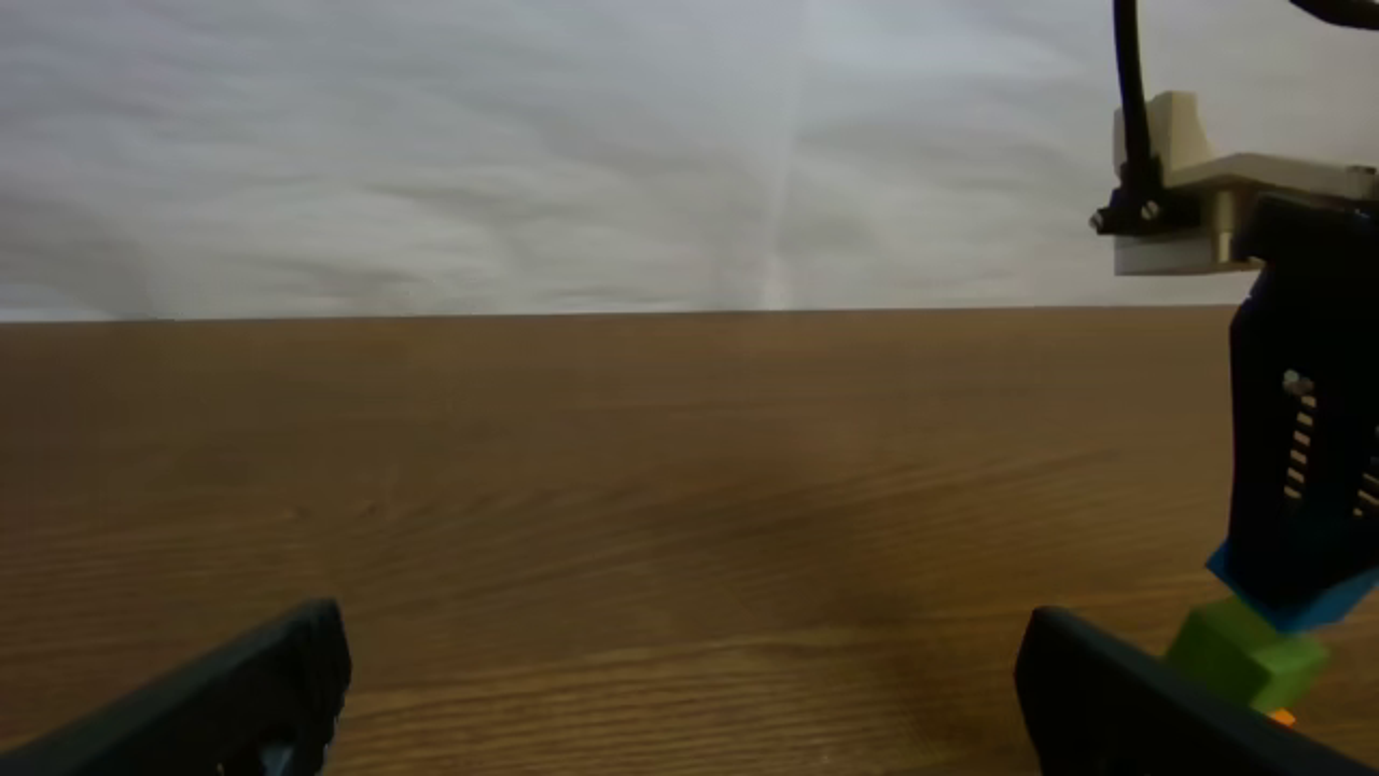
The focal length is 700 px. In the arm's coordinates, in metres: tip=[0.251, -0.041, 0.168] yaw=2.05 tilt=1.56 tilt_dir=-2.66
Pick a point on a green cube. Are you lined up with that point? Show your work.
Green cube: pixel (1252, 664)
Where the gripper would land if it went straight down: below the picture
Offset right in the picture ≈ 0.184 m
Offset up in the picture ≈ 0.096 m
Picture right, in the arm's axes = (cos(yaw), sin(yaw)) = (cos(2.05), sin(2.05)) = (-0.461, 0.887)
Picture up, in the arm's axes = (-sin(yaw), cos(yaw)) = (-0.887, -0.461)
Move = offset right * picture right + offset up * picture up = 0.184 * (-0.461, 0.887) + 0.096 * (-0.887, -0.461) = (-0.170, 0.119) m
Goal = tip + move = (0.251, -0.041) + (-0.170, 0.119) = (0.081, 0.078) m
Length of the move = sqrt((-0.170)^2 + 0.119^2) = 0.208 m
Lined up (within 0.02 m)? 0.208 >= 0.02, so no
